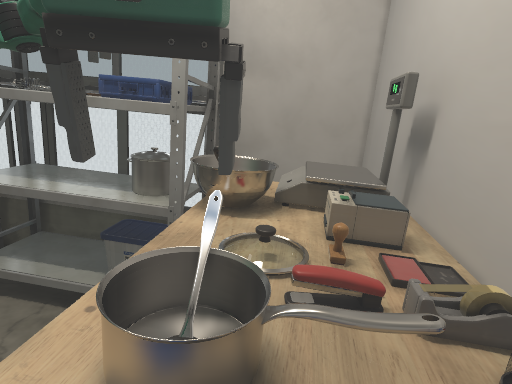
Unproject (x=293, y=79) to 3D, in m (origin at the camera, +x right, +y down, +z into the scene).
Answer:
(0.219, -0.656, 1.830)

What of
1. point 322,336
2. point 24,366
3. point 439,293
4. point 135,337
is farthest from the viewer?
point 439,293

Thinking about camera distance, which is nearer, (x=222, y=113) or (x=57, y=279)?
(x=222, y=113)

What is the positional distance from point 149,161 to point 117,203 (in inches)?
10.16

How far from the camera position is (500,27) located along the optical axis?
2.107ft

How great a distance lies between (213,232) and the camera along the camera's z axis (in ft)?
1.432

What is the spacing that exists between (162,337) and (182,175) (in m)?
1.126

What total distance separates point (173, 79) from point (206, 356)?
128.4 centimetres

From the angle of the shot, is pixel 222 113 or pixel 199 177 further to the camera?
pixel 199 177

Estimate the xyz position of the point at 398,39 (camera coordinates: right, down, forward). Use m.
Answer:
(0.645, -0.690, 1.421)

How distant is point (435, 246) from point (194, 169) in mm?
645

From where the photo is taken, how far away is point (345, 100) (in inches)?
71.40

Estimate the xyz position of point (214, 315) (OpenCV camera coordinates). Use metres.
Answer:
(-0.056, 0.167, 0.424)

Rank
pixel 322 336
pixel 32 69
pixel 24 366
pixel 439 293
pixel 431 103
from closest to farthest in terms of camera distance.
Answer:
pixel 24 366 < pixel 322 336 < pixel 439 293 < pixel 431 103 < pixel 32 69

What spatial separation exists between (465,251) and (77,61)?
0.754 meters

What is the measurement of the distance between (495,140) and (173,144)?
116.6 centimetres

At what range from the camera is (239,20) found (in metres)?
1.799

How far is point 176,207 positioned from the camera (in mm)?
1486

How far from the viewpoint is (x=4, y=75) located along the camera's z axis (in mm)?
2153

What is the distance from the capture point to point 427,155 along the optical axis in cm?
93.0

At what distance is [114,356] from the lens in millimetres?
280

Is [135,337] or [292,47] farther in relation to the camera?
[292,47]

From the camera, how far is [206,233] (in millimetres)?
434
